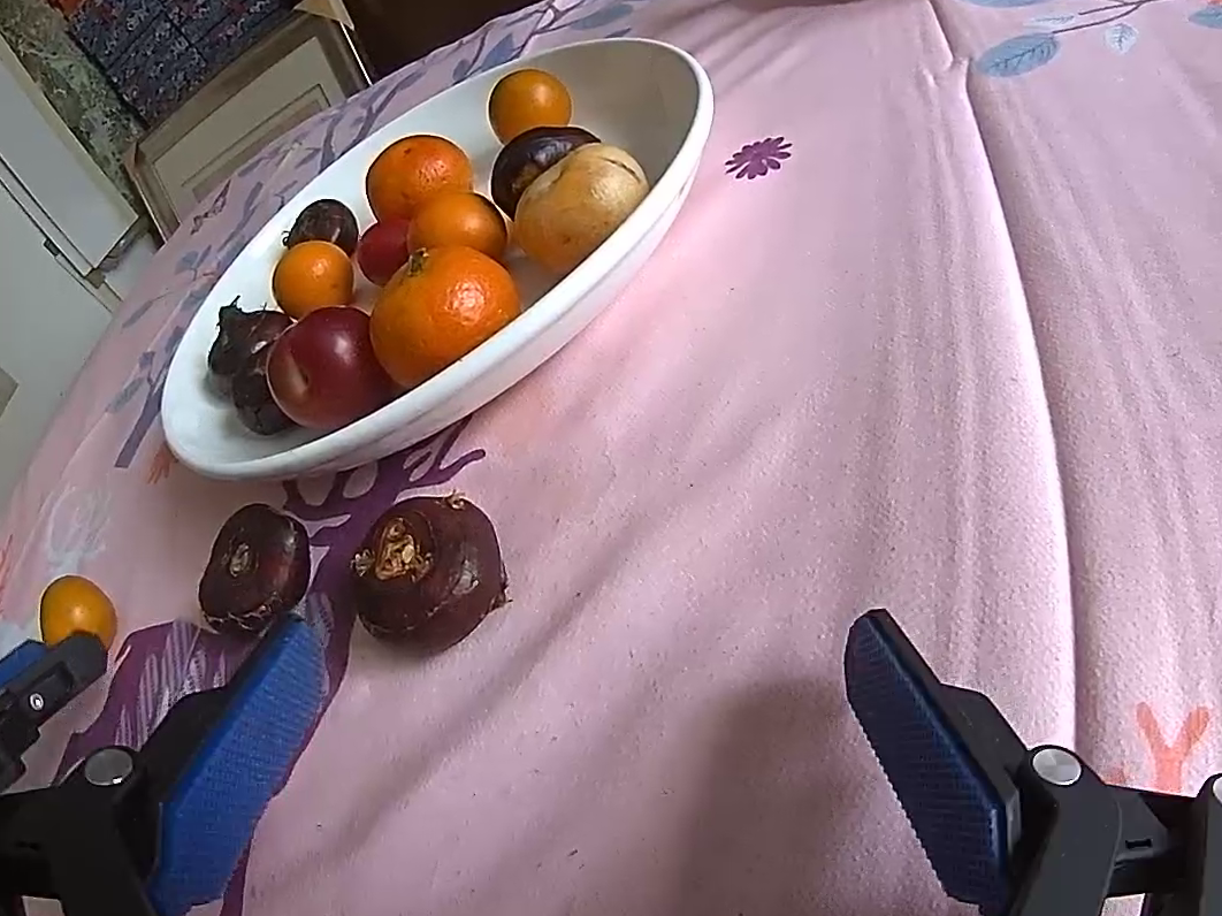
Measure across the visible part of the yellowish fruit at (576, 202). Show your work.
Real span ≈ 4.2 cm
Endpoints: (526, 253), (626, 153)
Span in pixels = √((626 − 526)² + (253 − 153)²) = 141 px
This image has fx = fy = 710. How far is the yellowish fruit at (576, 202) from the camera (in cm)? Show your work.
Distance from the camera = focal length × real span ÷ span in pixels = 710 × 4.2 ÷ 141 = 21.1 cm
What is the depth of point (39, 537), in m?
0.34
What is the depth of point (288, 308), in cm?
27.5
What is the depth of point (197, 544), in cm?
25.2
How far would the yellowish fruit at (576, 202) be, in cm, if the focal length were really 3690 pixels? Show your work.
Distance from the camera = focal length × real span ÷ span in pixels = 3690 × 4.2 ÷ 141 = 109.9 cm
